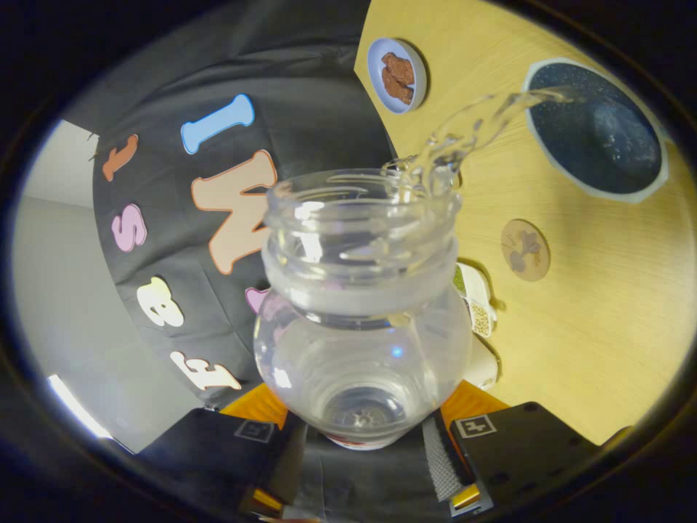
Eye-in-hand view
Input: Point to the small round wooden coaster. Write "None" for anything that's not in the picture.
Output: 525,250
